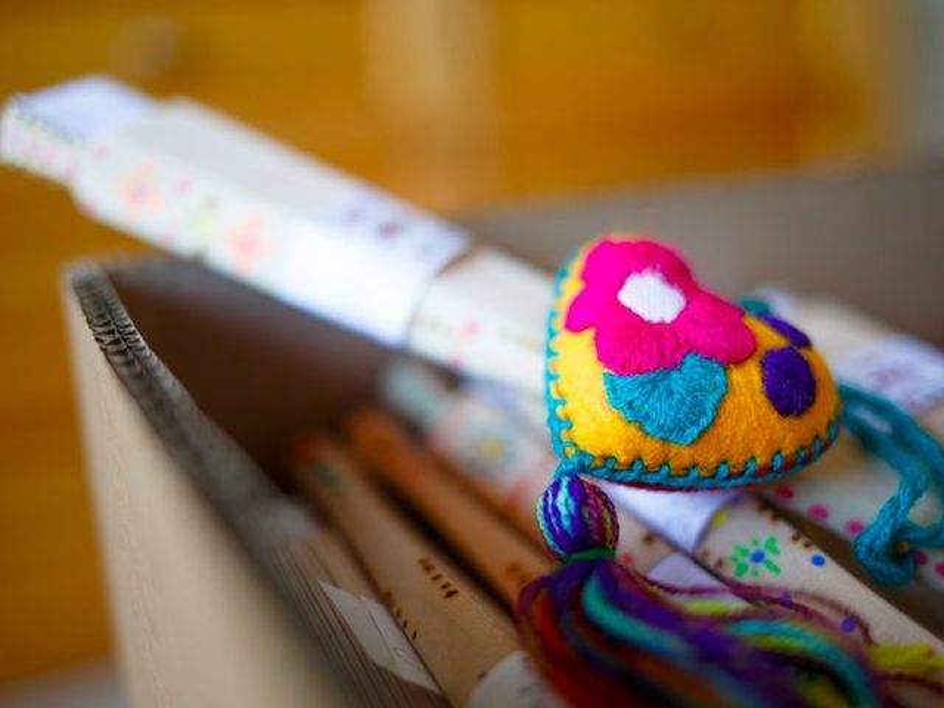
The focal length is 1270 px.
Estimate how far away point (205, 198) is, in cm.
36.4
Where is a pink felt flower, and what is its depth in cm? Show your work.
Position in the image: (652, 310)
Edges: (583, 279), (752, 351)
Apparent size = √((752 - 583)² + (351 - 279)²) = 184 px
Real size ≈ 4.4 cm
Depth = focal length × real size / apparent size = 1270 × 4.4 / 184 = 30.4 cm
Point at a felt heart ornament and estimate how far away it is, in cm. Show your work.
Position in the image: (676, 378)
Edges: (552, 316), (823, 449)
Apparent size = √((823 - 552)² + (449 - 316)²) = 302 px
Real size ≈ 7.0 cm
Depth = focal length × real size / apparent size = 1270 × 7.0 / 302 = 29.4 cm
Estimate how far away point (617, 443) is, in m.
0.28
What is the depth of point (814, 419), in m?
0.30
